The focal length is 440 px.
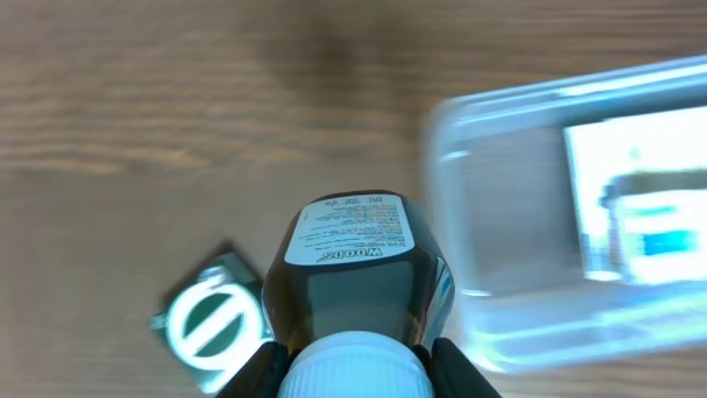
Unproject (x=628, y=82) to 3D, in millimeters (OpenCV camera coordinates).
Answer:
(195, -83, 317)

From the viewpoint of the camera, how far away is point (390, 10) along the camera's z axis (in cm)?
31.6

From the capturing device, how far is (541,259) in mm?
310

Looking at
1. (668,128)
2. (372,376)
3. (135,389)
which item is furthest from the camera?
(135,389)

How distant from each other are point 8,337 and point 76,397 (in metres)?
0.06

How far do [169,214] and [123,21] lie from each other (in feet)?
0.47

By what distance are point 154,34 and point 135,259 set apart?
0.16 metres

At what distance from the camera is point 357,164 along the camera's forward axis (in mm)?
310

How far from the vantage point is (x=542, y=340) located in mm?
308

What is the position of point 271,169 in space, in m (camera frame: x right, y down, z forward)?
(-0.057, -0.020, 0.309)

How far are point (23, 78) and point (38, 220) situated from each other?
10.2cm

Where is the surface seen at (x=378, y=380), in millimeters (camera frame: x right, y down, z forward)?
(4, 29, 69)

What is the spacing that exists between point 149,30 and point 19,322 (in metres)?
0.23

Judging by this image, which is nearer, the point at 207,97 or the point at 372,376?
the point at 372,376

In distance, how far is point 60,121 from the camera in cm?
30.7

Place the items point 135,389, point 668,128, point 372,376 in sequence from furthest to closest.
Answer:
point 135,389, point 668,128, point 372,376

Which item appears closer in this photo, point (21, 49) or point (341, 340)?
point (341, 340)

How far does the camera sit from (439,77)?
0.31 m

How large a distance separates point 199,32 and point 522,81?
231 millimetres

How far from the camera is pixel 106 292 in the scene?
0.30 meters

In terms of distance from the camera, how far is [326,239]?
4.15 inches

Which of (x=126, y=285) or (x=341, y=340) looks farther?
(x=126, y=285)

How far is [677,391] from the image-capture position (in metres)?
0.31
